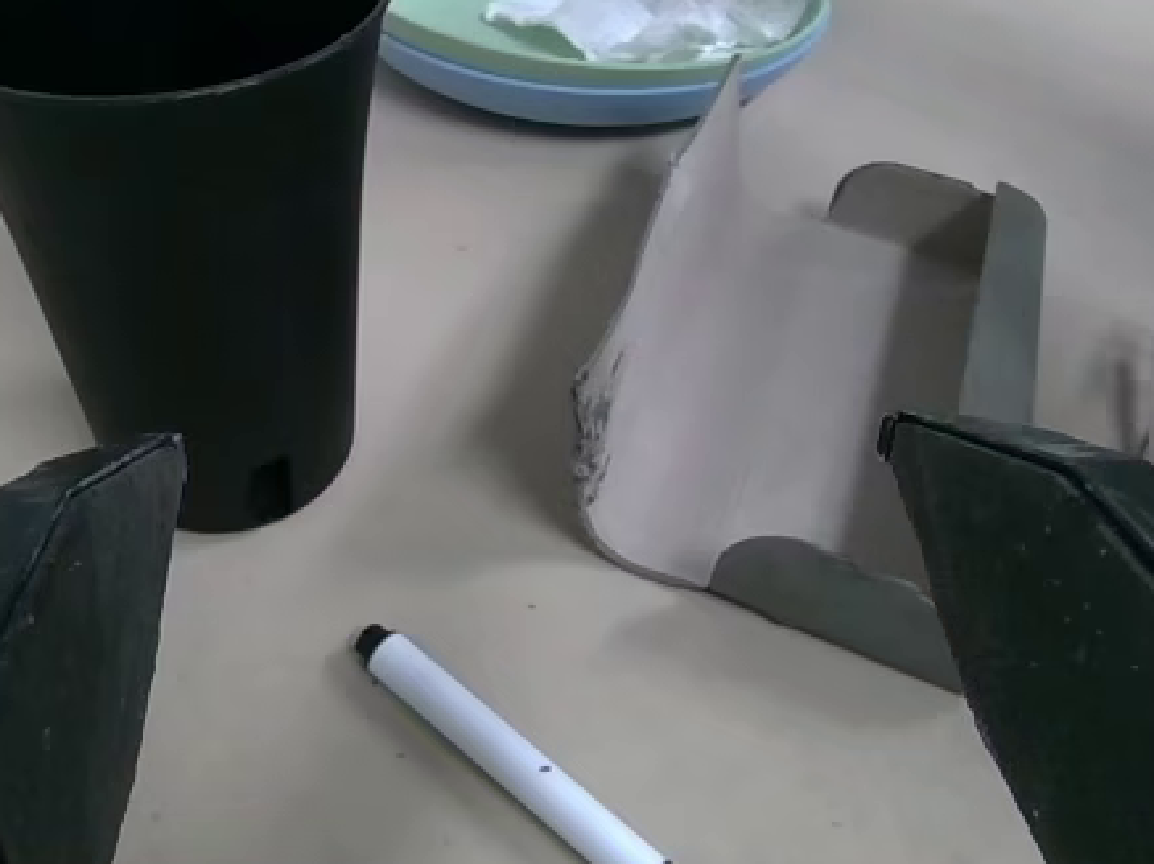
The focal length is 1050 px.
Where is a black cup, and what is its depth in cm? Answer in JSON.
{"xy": [209, 93], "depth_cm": 15.0}
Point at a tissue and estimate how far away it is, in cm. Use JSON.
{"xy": [656, 9], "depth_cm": 38.7}
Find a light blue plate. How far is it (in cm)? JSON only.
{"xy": [540, 101], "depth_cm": 33.3}
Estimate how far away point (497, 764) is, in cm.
18.4
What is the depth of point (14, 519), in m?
0.074
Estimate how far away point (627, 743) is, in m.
0.193
